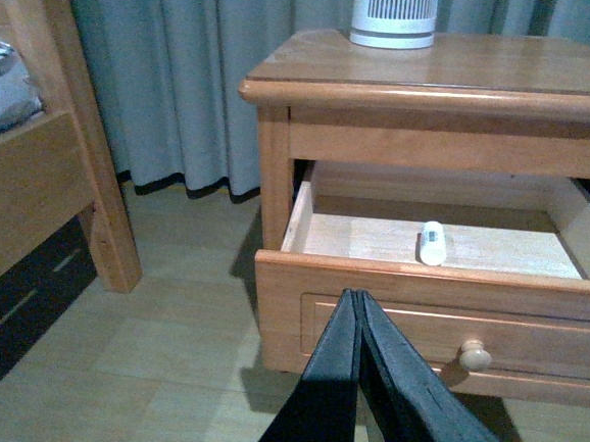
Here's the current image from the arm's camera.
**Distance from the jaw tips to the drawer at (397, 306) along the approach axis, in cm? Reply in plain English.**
17.8 cm forward.

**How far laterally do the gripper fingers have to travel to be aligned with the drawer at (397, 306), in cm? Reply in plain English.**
It's 5.9 cm to the right.

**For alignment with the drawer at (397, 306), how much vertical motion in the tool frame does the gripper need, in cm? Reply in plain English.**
Offset is 16.1 cm down.

